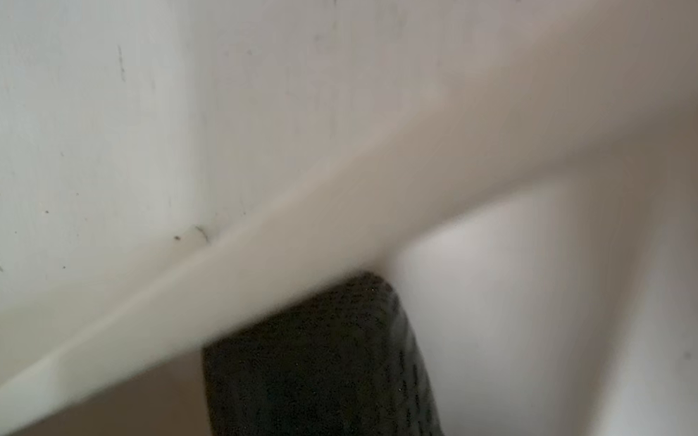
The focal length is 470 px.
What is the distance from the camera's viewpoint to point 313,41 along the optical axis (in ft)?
0.358

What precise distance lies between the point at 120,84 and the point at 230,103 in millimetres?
42

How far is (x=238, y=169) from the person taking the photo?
0.130m

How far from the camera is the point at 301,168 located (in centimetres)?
12.0

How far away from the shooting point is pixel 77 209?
6.92 inches

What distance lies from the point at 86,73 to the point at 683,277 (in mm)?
163

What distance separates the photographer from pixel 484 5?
0.293 feet

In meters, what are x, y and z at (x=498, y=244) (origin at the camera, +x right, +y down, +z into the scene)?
(0.031, 0.005, 0.096)

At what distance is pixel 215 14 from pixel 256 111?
23 mm

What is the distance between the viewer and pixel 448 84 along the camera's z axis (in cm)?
9.6

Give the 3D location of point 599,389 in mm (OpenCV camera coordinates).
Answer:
(51, 33, 91)

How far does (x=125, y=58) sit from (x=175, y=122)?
0.022 m

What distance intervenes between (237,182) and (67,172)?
7.9 cm

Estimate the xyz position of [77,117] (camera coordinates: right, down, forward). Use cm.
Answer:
(-8.6, -2.9, 16.1)

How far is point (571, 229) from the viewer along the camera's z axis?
0.288 feet

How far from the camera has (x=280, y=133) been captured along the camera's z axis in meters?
0.120

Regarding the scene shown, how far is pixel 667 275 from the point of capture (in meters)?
0.081
